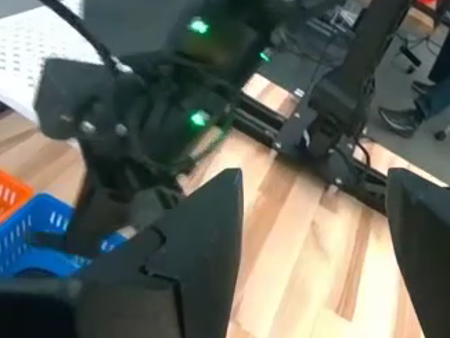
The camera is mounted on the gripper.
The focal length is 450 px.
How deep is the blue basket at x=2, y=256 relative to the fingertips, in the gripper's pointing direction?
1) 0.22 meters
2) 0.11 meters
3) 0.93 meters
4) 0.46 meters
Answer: 1) 0.22 meters
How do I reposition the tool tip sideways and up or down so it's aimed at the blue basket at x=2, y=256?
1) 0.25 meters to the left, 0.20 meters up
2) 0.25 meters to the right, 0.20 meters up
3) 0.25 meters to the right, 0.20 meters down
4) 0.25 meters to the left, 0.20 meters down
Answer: 4) 0.25 meters to the left, 0.20 meters down
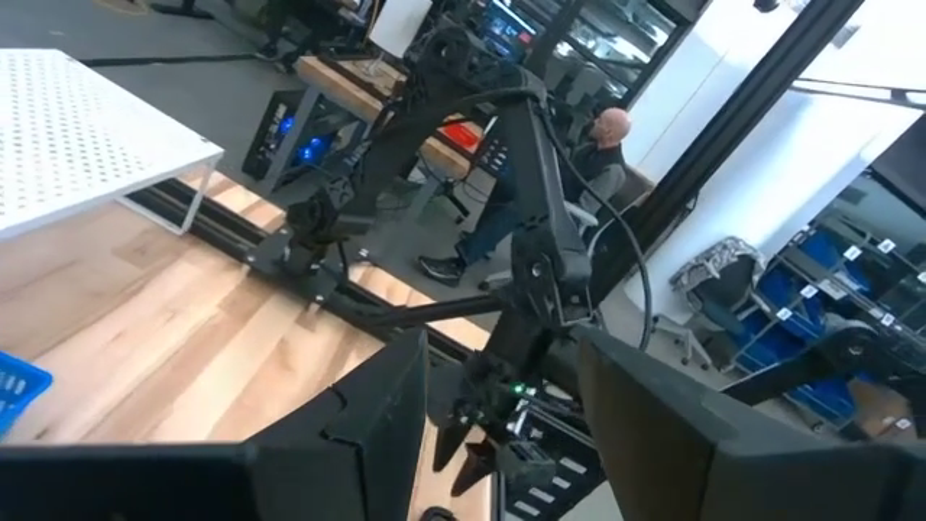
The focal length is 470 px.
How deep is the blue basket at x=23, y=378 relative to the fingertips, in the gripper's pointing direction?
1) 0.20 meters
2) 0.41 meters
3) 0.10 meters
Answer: 1) 0.20 meters
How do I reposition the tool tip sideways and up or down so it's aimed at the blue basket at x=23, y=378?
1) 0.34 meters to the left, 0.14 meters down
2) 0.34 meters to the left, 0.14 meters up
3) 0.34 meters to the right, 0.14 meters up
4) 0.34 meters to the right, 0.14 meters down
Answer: 1) 0.34 meters to the left, 0.14 meters down
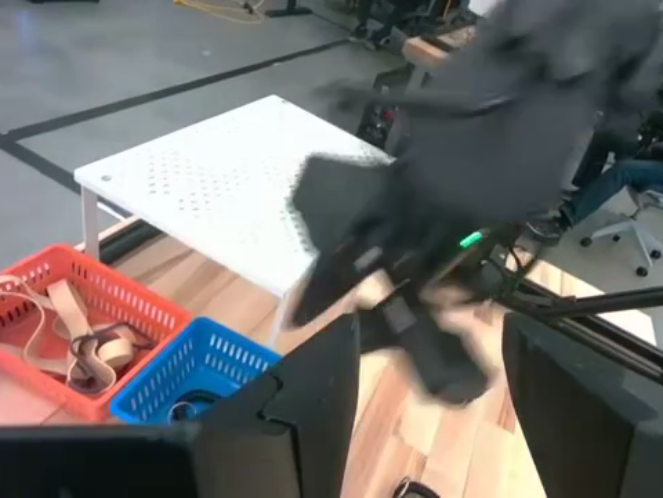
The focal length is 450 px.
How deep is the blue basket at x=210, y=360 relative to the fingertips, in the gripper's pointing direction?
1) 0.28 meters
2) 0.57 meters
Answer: 1) 0.28 meters
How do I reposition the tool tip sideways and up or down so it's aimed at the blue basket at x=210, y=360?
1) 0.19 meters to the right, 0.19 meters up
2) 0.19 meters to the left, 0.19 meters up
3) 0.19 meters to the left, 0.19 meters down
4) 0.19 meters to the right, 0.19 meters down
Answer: 3) 0.19 meters to the left, 0.19 meters down
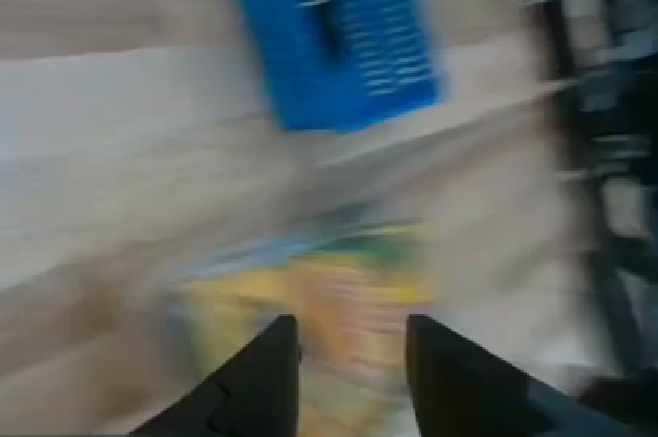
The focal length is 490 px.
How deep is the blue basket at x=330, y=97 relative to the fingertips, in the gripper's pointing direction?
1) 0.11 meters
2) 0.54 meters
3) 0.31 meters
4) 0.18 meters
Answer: 4) 0.18 meters
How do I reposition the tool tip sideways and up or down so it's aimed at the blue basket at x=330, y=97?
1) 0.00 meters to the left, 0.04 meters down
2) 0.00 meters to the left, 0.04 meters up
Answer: 2) 0.00 meters to the left, 0.04 meters up
